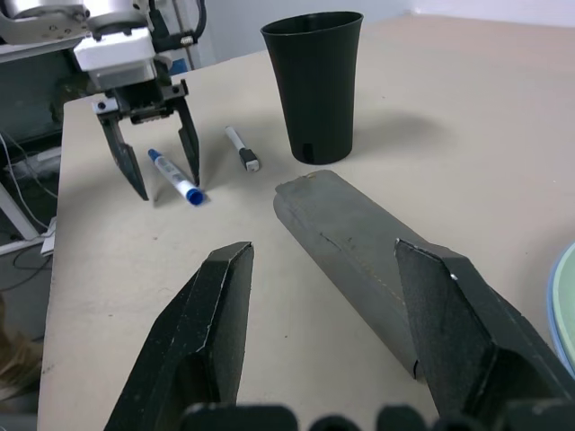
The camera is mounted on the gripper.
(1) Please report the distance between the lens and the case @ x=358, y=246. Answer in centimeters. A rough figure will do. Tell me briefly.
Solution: Close to 19 cm.
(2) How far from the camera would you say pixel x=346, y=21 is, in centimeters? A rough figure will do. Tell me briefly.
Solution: Somewhere near 29 cm.
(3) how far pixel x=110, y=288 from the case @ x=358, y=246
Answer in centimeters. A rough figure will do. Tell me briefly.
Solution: Estimated: 17 cm.
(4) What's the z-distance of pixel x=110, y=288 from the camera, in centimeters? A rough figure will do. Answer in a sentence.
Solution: It's roughly 24 cm from the lens.
